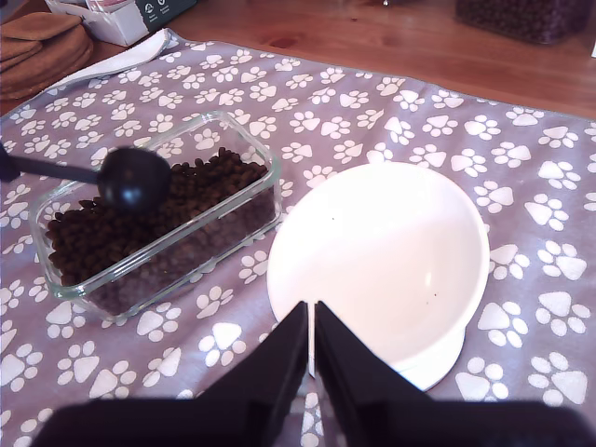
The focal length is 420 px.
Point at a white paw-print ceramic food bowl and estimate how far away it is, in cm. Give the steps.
Pixel: (382, 252)
Opposite edges: (289, 214), (478, 304)
Apparent span = sqrt((478 - 289)^2 + (304 - 214)^2) = 209 px
True span ≈ 13.0 cm
Distance from the camera = focal length * true span / apparent span = 420 * 13.0 / 209 = 26.1 cm
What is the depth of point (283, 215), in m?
0.374
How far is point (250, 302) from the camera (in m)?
0.317
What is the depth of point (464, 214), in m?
0.238
